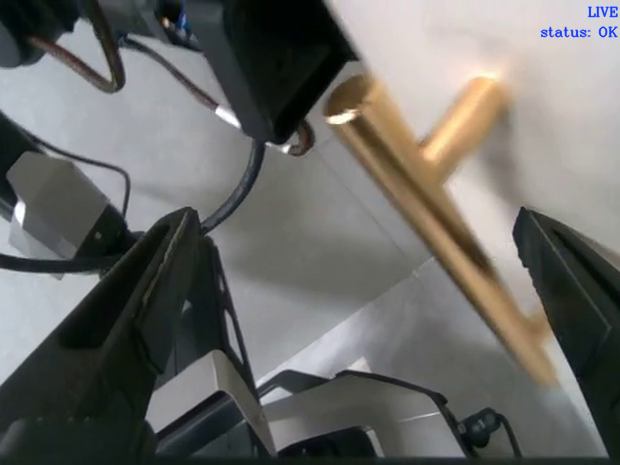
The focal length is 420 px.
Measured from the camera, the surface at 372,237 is 840 millimeters away.
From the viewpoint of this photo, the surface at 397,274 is 930 millimeters away.
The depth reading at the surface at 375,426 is 586 millimeters.
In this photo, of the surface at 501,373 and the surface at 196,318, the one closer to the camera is the surface at 196,318.
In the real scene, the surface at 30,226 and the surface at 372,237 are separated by 574 millimeters, point to point.
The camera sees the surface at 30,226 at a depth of 438 millimeters.
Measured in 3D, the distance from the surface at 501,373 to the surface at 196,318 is 528 millimeters.
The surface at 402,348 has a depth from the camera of 876 millimeters.
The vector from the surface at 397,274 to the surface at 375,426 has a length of 402 millimeters.
